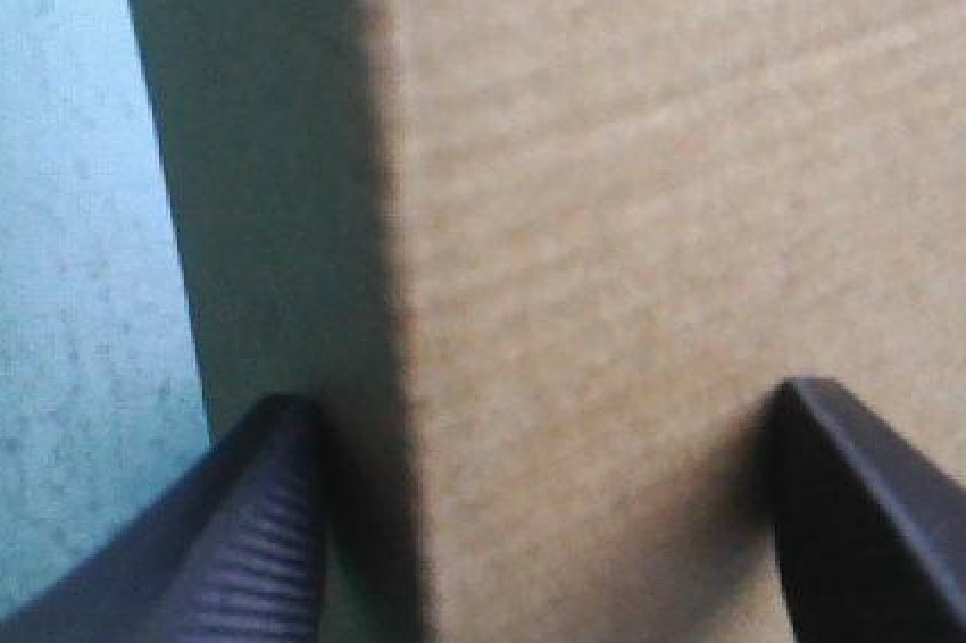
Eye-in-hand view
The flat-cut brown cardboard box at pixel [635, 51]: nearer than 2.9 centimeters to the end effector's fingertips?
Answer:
nope
